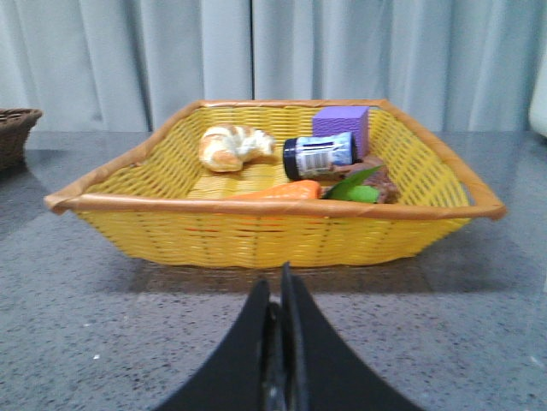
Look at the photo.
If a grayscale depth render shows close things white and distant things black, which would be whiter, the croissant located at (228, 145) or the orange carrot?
The orange carrot
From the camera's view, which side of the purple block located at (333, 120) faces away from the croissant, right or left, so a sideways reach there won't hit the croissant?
Right
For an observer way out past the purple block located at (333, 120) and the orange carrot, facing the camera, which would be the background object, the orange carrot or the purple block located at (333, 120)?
The orange carrot
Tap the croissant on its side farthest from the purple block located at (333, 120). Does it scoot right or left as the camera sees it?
Right
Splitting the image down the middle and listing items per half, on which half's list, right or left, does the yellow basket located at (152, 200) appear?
Left
